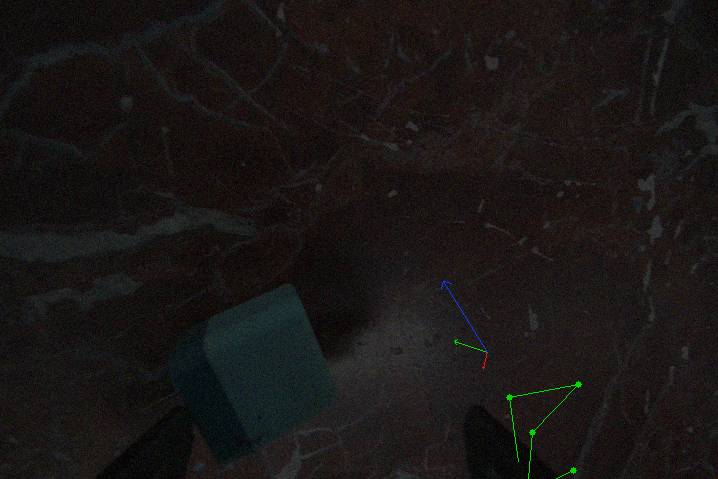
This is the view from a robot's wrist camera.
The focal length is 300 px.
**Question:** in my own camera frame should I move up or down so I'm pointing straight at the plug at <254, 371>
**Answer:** up

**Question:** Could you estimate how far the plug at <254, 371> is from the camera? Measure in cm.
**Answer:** 9.4 centimeters

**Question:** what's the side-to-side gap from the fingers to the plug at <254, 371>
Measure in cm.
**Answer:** 2.2 centimeters left

